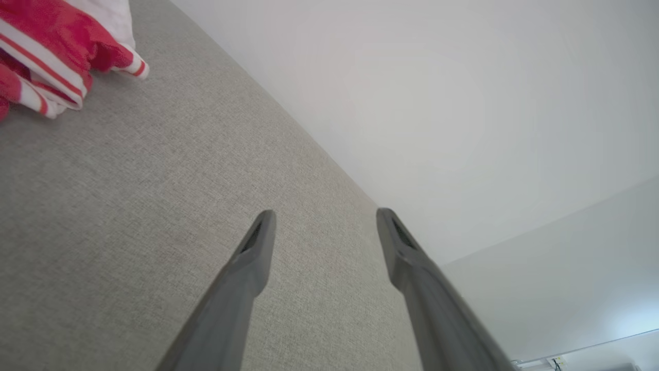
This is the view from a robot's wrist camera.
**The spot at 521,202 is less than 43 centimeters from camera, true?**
no

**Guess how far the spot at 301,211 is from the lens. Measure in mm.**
284 millimeters

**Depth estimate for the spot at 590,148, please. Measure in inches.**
23 inches

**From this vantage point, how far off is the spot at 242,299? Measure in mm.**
70 millimeters

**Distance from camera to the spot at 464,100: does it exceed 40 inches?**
no

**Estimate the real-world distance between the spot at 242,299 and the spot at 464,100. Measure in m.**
0.59 meters

